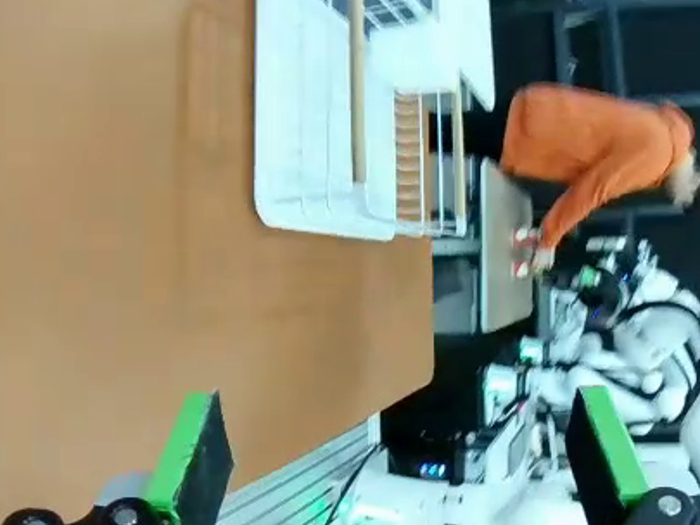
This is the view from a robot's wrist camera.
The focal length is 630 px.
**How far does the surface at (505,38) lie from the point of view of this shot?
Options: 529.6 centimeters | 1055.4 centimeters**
529.6 centimeters

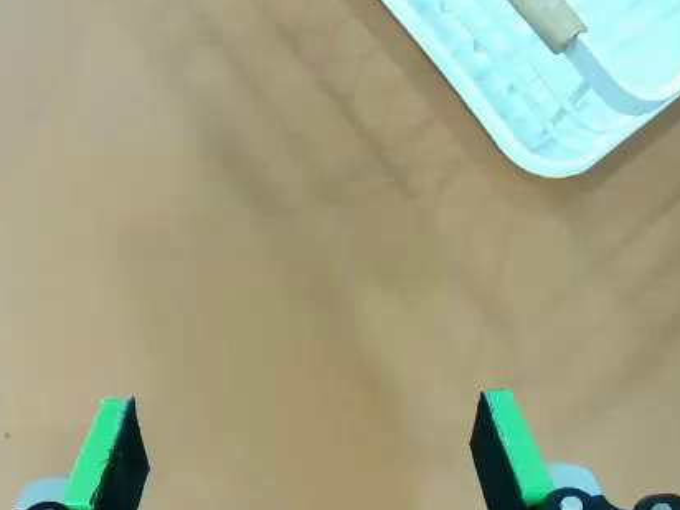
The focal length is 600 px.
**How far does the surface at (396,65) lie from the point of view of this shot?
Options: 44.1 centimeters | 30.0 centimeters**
30.0 centimeters

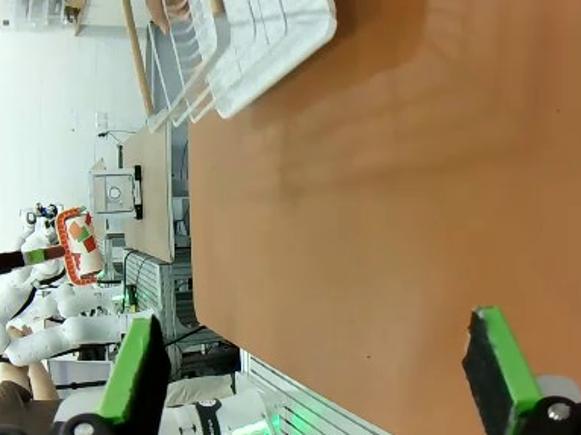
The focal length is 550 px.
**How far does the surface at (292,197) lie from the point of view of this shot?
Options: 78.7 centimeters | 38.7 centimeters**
78.7 centimeters

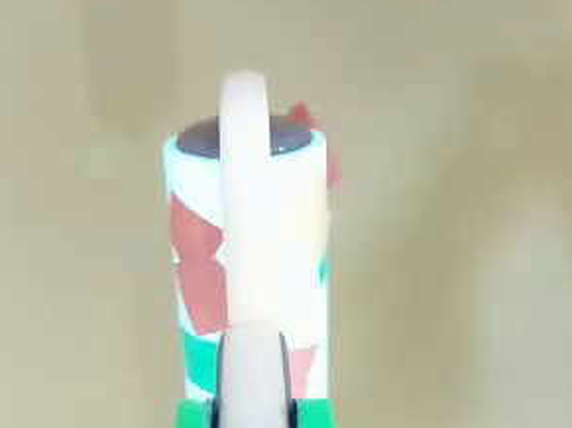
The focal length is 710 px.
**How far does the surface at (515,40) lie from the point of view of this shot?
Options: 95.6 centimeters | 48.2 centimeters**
48.2 centimeters

